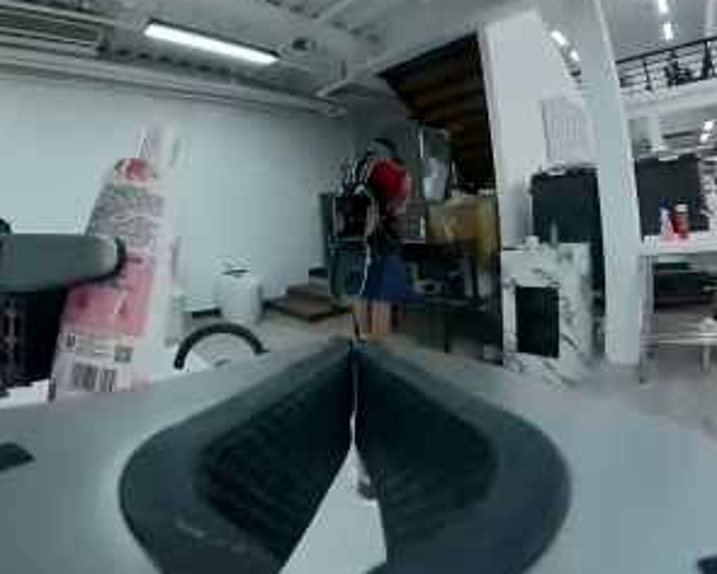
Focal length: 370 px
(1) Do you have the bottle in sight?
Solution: yes
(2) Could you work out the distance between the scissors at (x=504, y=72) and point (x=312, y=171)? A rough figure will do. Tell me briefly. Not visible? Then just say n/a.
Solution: n/a
